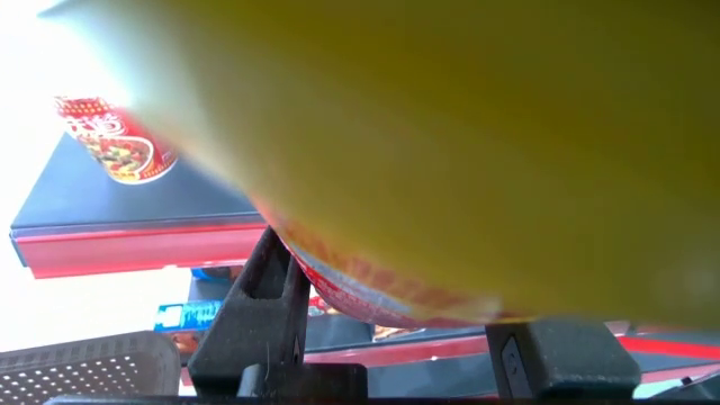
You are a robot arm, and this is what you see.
Taking depth into account, the point at column 161, row 232 and the point at column 33, row 251 are 10 centimetres apart.
The point at column 249, row 348 has a depth from the camera of 7 centimetres.
The camera is separated from the point at column 33, row 251 by 30 centimetres.
The point at column 195, row 197 is at a depth of 33 centimetres.
The distance from the point at column 249, row 348 to the point at column 217, row 255 is 28 centimetres.
